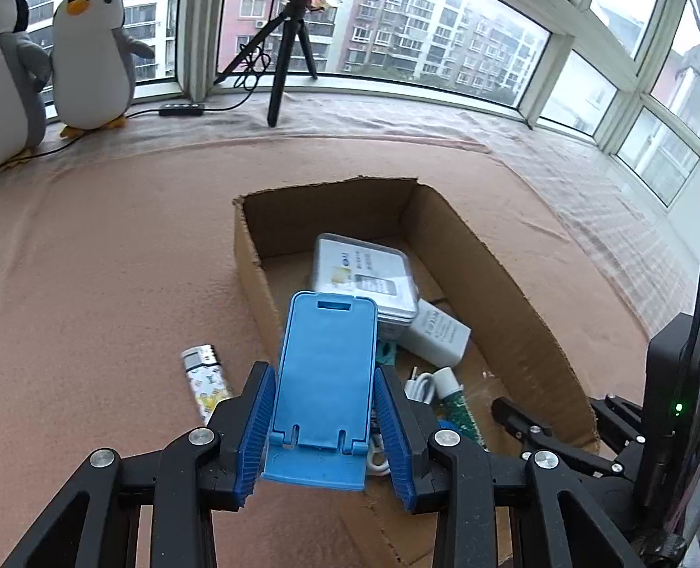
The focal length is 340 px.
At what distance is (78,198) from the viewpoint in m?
0.262

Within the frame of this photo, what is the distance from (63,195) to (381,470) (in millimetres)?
388

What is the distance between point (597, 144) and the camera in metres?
1.182

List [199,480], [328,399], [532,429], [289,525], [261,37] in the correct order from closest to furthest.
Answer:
[199,480] → [328,399] → [289,525] → [532,429] → [261,37]

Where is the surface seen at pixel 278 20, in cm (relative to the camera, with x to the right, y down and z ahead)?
(-9.3, -37.5, 37.0)

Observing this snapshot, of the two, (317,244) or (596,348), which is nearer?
(317,244)

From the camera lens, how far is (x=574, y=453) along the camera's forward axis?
14.4 cm

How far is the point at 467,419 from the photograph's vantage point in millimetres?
199

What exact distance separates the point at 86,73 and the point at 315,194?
0.364 meters

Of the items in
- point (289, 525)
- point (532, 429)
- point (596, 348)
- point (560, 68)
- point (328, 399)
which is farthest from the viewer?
point (560, 68)

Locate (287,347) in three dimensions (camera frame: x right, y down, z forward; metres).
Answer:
(-0.023, 0.023, 0.123)

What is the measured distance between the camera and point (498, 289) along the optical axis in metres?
0.246

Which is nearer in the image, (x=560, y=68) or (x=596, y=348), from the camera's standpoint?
(x=596, y=348)

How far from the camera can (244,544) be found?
0.461 ft

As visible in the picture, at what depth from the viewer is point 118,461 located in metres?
0.059

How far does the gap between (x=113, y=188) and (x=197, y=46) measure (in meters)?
0.269

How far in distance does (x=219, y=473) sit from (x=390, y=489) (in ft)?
0.474

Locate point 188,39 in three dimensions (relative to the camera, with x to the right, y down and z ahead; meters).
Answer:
(-0.234, -0.368, 0.368)

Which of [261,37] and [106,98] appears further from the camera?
[261,37]

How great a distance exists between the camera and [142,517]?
13.2cm

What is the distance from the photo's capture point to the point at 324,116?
0.487 metres

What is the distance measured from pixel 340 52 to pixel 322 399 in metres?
0.654

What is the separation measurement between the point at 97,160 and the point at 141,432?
32.9 centimetres
